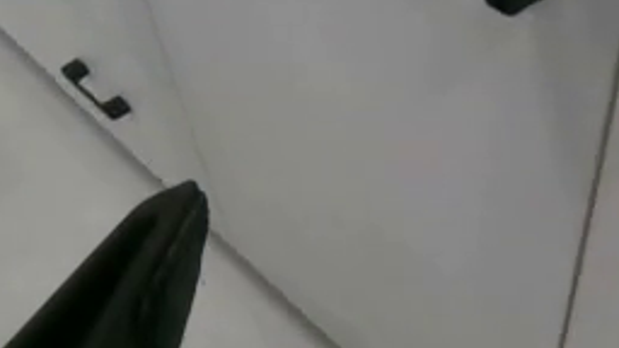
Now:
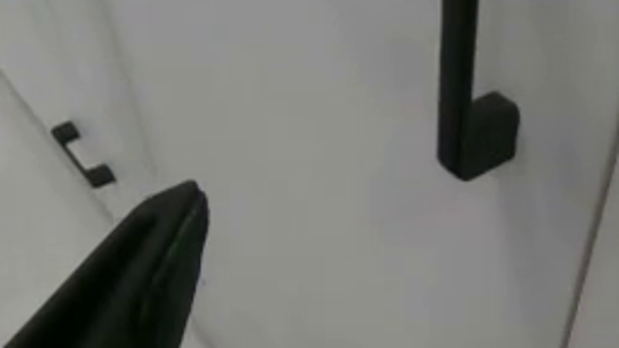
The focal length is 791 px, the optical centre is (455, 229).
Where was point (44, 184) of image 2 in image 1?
[53, 134]
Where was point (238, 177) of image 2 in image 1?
[267, 78]
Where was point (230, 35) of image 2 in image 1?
out of view
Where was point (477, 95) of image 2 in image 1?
out of view
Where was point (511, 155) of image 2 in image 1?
out of view
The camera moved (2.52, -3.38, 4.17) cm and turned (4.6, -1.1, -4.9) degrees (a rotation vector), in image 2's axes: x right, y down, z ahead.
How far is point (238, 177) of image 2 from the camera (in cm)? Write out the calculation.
Match in image 1: (267, 78)
Lens distortion: small
With the camera's turn undone = (267, 78) rotated by (-4.6, 1.1, 4.9) degrees = (296, 129)
Disparity in x = 296 - 238 = 58 px
Pixels from centre = 296 - 455 = -159 px
Depth = (focal length * move right - pixels from centre * move ahead) / disparity = (791 * 2.52 - (-159) * 4.17) / 58 = (1993.32 - (-663.03)) / 58 = 2656.35 / 58 = 45.8 cm
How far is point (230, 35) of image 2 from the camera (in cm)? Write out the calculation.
Match in image 1: out of view, so can't triangulate
Depth by eye: about 36.4 cm
